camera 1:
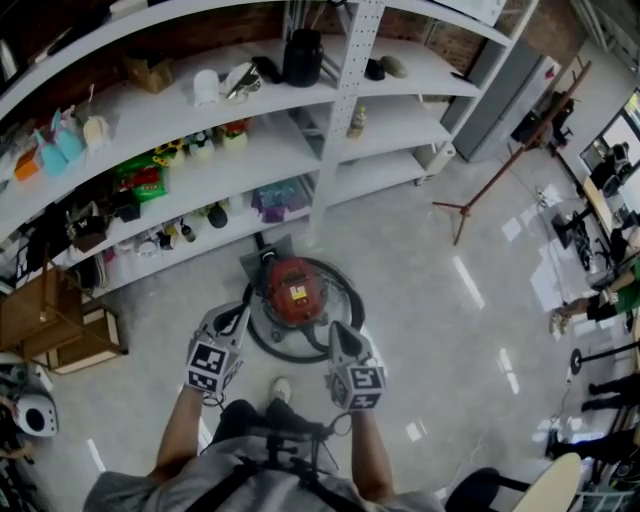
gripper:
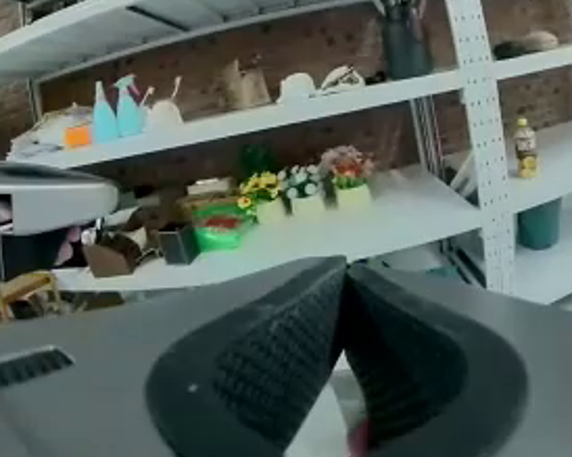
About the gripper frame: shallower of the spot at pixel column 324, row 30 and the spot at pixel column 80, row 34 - The spot at pixel column 80, row 34
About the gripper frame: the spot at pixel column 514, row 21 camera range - 1.05m
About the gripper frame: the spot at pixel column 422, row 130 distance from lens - 1.28m
